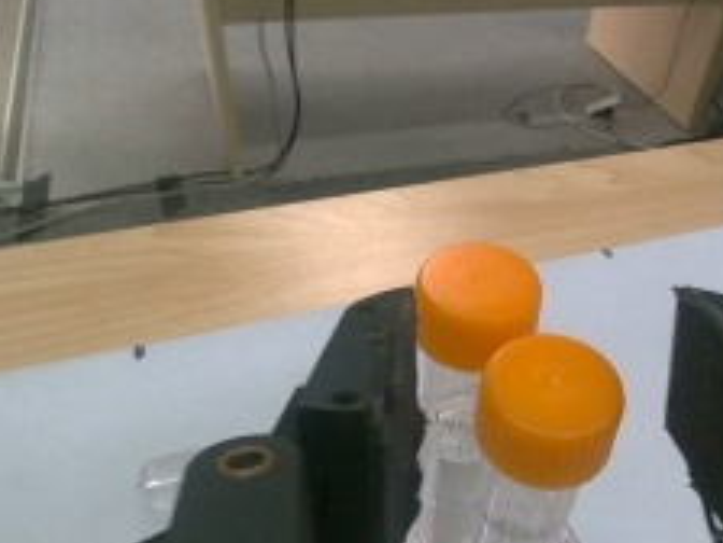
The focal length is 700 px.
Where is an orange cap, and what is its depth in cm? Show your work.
Pixel: (553, 399)
Edges: (523, 483), (571, 339)
Size in pixels = √((571 - 523)² + (483 - 339)²) = 152 px
True size ≈ 2.2 cm
Distance = focal length × true size / size in pixels = 700 × 2.2 / 152 = 10.1 cm
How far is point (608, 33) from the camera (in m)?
2.07
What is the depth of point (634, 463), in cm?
23.8
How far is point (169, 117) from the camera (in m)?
1.65
